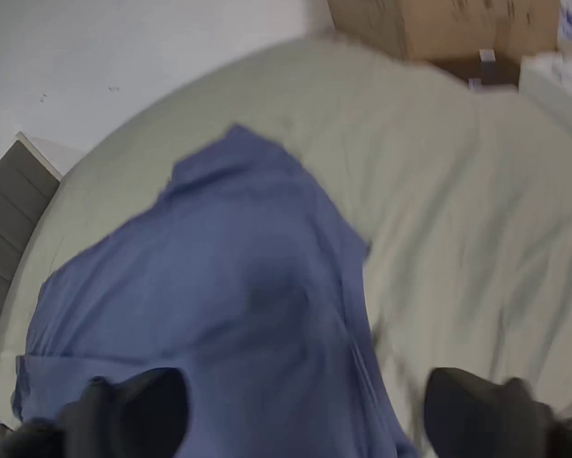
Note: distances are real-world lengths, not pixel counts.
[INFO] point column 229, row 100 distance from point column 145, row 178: 10.8 inches
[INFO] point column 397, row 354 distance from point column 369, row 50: 28.3 inches
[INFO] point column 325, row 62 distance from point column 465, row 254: 23.3 inches
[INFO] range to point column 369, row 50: 22.6 inches
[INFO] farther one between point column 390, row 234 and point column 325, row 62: point column 325, row 62
